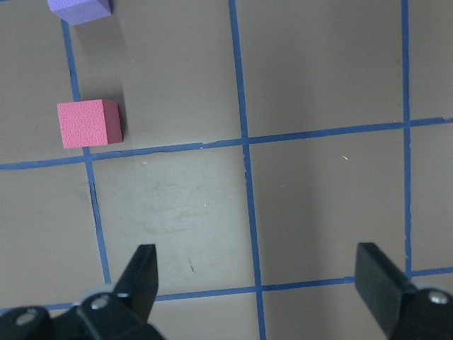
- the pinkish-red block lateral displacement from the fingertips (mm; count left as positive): 204
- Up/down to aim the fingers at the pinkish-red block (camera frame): up
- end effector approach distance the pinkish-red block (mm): 283
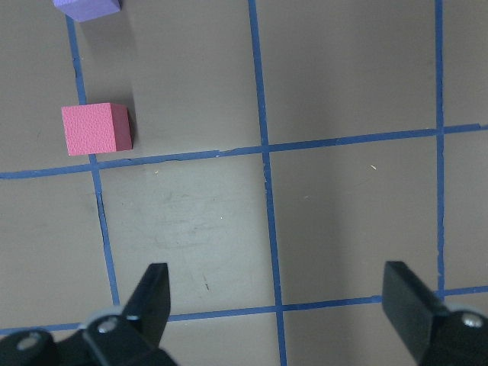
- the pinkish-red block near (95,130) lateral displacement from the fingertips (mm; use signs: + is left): 205
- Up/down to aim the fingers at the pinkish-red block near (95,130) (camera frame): up
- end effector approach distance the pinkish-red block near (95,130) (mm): 282
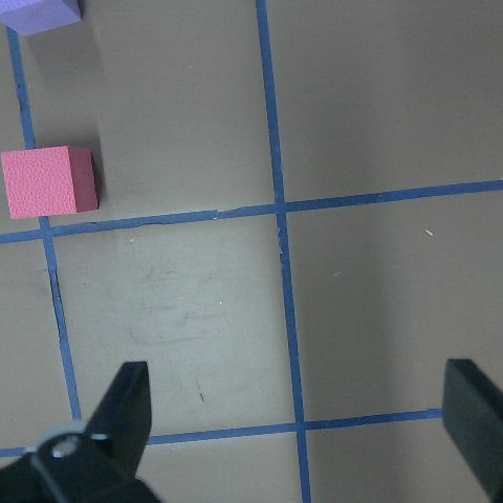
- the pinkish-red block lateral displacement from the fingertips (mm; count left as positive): 205
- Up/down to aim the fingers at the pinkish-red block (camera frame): up
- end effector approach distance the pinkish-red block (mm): 282
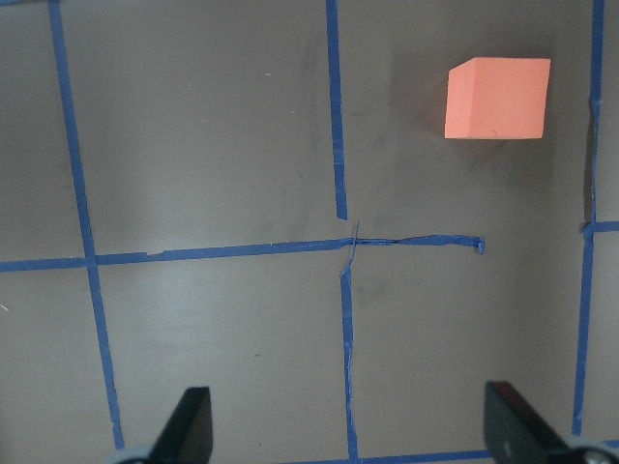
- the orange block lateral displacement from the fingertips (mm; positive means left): -131
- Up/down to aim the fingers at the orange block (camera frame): up
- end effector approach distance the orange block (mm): 205
